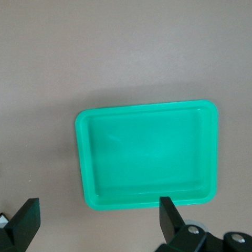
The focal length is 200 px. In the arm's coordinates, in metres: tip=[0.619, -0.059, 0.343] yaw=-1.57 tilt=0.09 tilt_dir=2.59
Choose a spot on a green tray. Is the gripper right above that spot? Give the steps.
Green tray: at (149, 152)
Spot straight below the gripper: (113, 123)
Gap right in the picture: about 0.088 m
Gap up in the picture: about -0.074 m
Picture right, in the arm's axes = (cos(yaw), sin(yaw)) = (cos(-1.57), sin(-1.57)) = (0.001, -1.000)
Picture up, in the arm's axes = (-sin(yaw), cos(yaw)) = (1.000, 0.001)
Move = gap right * picture right + gap up * picture up = 0.088 * (0.001, -1.000) + (-0.074) * (1.000, 0.001) = (-0.074, -0.088) m
Target = tip + move = (0.619, -0.059) + (-0.074, -0.088) = (0.545, -0.147) m
Length of the move = sqrt((-0.074)^2 + (-0.088)^2) = 0.115 m
Lined up (within 0.02 m)? 0.115 >= 0.02, so no
